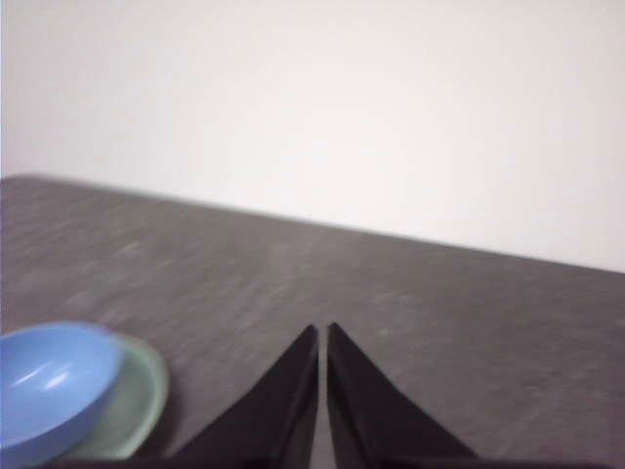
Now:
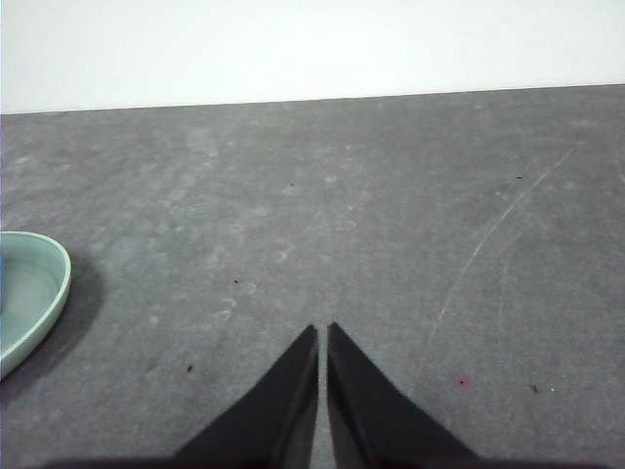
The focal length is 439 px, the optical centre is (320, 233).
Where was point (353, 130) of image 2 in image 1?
[415, 277]
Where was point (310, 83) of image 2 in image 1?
[383, 219]
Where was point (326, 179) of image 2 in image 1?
[385, 331]
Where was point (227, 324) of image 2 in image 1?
out of view
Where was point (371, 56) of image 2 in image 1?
[443, 208]
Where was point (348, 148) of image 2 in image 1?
[408, 298]
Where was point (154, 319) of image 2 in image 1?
hidden
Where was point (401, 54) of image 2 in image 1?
[471, 212]
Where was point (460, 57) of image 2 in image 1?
[526, 224]
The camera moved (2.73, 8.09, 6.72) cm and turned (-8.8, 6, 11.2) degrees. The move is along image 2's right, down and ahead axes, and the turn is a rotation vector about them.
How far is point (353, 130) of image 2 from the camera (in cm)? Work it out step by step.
Same point in image 1: (415, 277)
Lens distortion: small
With the camera's turn undone = (415, 277) rotated by (8.8, -6, -11.2) degrees = (368, 195)
Disparity in y = 195 − 130 = 65 px
Pixels from centre = 195 − 233 = -38 px
Depth = (focal length × move down − pixels from centre × move ahead) ÷ disparity = (439 × 8.09 − (-38) × 6.72) ÷ 65 = (3551.51 − (-255.36)) ÷ 65 = 3806.87 ÷ 65 = 58.6 cm
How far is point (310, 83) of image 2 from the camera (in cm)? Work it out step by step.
Same point in image 1: (383, 219)
Lens distortion: small
With the camera's turn undone = (383, 219) rotated by (8.8, -6, -11.2) degrees = (327, 144)
Disparity in y = 144 − 83 = 61 px
Pixels from centre = 144 − 233 = -89 px
Depth = (focal length × move down − pixels from centre × move ahead) ÷ disparity = (439 × 8.09 − (-89) × 6.72) ÷ 61 = (3551.51 − (-598.08)) ÷ 61 = 4149.59 ÷ 61 = 68.0 cm
